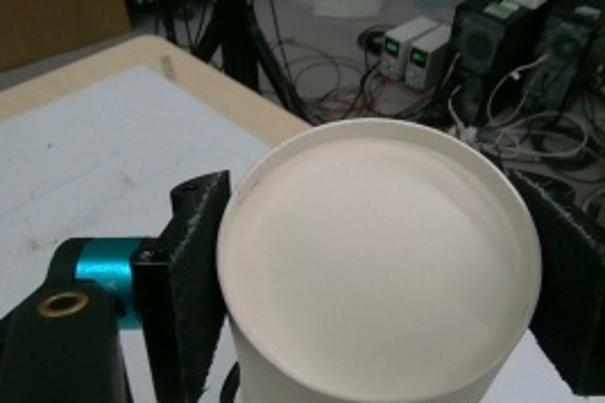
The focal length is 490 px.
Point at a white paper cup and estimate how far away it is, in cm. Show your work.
Position in the image: (379, 268)
Edges: (235, 336), (538, 280)
Span in the image = sqrt((538 - 235)^2 + (336 - 280)^2) = 308 px
Physical span ≈ 5.4 cm
Depth = focal length * physical span / span in the image = 490 * 5.4 / 308 = 8.6 cm
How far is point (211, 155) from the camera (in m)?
0.492
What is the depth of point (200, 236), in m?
0.089
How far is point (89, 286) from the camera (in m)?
0.075
